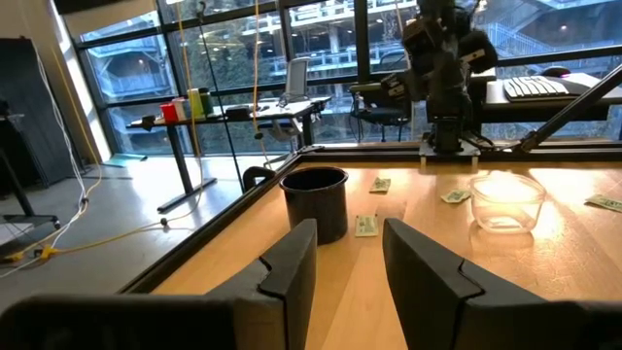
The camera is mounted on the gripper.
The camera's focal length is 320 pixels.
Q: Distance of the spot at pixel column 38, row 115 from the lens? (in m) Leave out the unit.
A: 3.291
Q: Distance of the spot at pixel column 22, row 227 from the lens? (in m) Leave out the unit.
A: 2.350
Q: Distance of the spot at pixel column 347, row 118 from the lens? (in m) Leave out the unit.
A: 3.216
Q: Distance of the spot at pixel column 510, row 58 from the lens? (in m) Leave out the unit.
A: 2.517
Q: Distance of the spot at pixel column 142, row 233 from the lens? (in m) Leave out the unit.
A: 2.280
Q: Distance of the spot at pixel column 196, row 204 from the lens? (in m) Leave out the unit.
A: 2.669
